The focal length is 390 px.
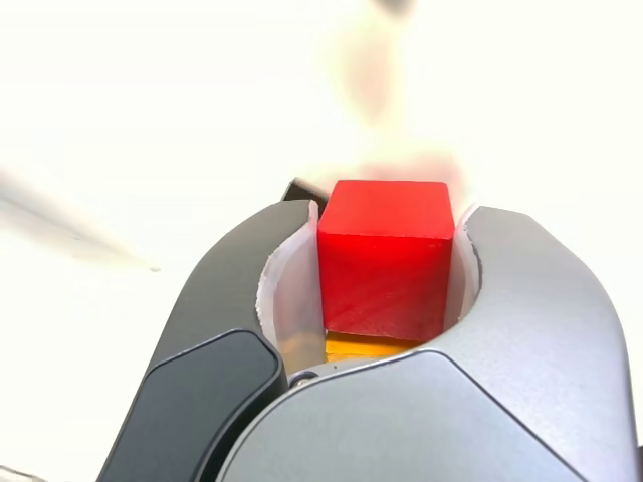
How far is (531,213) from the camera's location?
19.9 centimetres

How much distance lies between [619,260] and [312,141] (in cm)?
17.4

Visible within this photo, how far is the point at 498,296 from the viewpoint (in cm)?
7.0

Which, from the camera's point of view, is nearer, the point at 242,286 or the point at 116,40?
the point at 242,286

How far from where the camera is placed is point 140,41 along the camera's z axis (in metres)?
0.178

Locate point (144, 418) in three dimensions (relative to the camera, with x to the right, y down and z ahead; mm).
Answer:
(-28, 28, 61)

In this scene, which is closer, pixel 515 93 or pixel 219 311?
pixel 219 311

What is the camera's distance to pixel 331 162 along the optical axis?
0.199 metres

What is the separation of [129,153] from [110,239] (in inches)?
2.76

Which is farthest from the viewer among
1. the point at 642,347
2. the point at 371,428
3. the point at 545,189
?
the point at 642,347

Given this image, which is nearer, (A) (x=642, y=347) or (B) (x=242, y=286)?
(B) (x=242, y=286)

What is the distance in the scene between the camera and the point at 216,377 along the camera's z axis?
66mm

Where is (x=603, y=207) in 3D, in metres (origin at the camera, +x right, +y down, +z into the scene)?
(0.140, -0.017, 0.191)

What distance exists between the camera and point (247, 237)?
10.0 cm

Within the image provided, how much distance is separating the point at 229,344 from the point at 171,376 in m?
0.011

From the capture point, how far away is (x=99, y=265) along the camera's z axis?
270mm

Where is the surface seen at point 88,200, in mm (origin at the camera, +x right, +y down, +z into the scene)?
(-140, -25, 238)

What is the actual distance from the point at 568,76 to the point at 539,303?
0.451 ft

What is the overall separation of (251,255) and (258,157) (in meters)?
0.121

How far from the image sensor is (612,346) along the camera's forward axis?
60mm

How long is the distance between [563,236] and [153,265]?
24.6 centimetres

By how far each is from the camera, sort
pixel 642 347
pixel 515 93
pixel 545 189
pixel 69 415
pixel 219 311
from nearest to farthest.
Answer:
pixel 219 311, pixel 515 93, pixel 545 189, pixel 642 347, pixel 69 415

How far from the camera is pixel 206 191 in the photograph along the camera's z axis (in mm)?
221
